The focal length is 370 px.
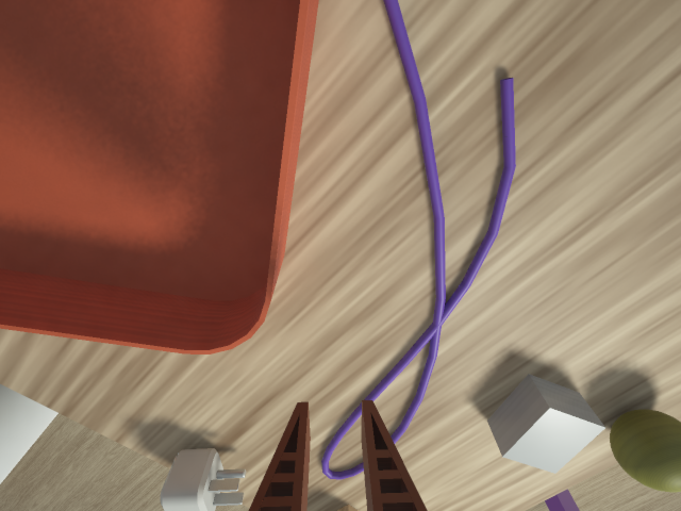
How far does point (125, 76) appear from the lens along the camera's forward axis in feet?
0.444

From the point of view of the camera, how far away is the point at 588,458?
9.30 inches

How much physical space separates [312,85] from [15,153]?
0.397 feet

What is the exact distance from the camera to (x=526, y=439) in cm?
19.3

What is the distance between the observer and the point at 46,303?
0.155 metres

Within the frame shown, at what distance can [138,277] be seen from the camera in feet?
0.566

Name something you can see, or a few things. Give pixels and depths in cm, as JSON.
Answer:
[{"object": "ball", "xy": [649, 448], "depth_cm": 18.9}, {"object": "block", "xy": [544, 424], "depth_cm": 18.9}, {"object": "charger", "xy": [200, 482], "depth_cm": 20.6}]

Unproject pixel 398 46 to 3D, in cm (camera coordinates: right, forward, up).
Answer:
(2.0, 13.1, 7.4)

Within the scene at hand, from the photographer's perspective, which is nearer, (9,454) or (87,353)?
(87,353)

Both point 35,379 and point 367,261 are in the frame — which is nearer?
point 367,261

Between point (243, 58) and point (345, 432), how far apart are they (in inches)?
7.79

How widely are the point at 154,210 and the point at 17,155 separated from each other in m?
0.054

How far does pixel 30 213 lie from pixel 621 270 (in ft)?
0.876

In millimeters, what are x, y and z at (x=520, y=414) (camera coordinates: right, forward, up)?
(96, 199, -85)

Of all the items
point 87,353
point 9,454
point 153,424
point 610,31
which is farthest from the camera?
point 9,454

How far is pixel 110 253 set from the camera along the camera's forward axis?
0.167m

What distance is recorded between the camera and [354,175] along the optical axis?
0.508 ft

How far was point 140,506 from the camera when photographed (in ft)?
5.236
